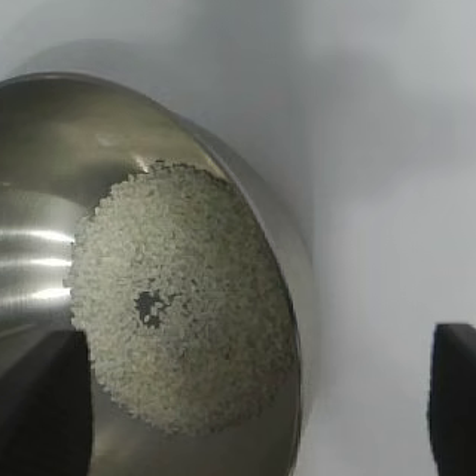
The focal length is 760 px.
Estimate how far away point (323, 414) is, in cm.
32.6
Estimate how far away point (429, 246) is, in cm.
30.7
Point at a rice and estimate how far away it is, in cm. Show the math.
Location: (179, 298)
Edges: (129, 178), (227, 426)
Size in pixels = sqrt((227 - 129)^2 + (426 - 178)^2) = 267 px
Real size ≈ 12.1 cm
Distance = focal length * real size / size in pixels = 760 * 12.1 / 267 = 34.4 cm
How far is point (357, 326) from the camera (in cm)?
31.9
